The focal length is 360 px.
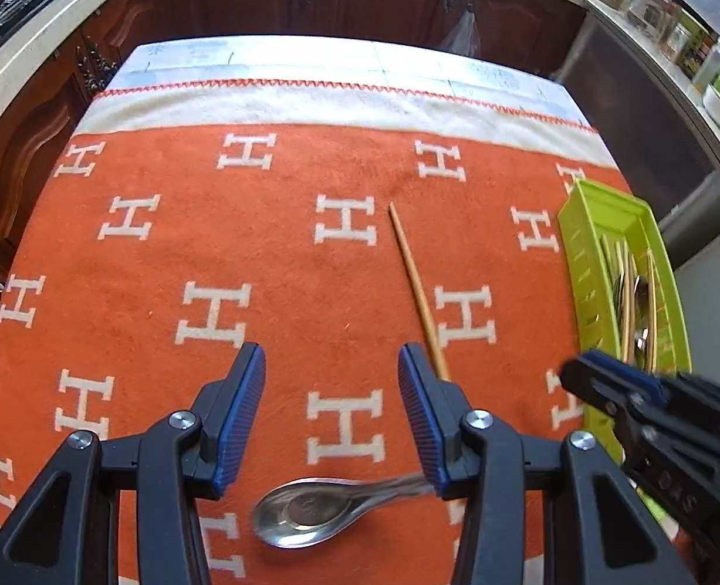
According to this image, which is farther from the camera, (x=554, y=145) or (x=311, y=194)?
(x=554, y=145)

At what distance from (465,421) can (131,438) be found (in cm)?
8.3

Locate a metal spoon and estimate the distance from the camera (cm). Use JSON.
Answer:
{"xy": [319, 512], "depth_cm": 18.1}

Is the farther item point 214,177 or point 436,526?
point 214,177

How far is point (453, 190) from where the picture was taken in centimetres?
30.0

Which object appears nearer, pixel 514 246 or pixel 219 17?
pixel 514 246

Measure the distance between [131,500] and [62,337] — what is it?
0.412 feet

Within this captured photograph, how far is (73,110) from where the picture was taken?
1.137 feet

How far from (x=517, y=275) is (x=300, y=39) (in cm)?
39.3

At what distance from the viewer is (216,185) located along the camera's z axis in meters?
0.265

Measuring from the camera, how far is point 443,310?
25.3 centimetres

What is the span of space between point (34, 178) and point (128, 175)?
0.212 m

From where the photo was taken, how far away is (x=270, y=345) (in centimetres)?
22.3

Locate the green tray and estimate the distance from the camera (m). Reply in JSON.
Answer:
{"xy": [586, 248], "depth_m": 0.260}

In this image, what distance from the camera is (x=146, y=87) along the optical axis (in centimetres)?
30.3

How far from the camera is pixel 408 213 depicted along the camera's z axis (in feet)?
0.926

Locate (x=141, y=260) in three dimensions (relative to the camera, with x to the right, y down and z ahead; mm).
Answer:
(-160, -20, 229)

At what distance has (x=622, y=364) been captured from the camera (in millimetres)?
155

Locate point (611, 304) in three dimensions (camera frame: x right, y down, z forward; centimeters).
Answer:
(18.8, 1.5, 22.2)

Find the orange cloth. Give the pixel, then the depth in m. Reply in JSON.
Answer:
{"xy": [225, 236], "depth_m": 0.248}
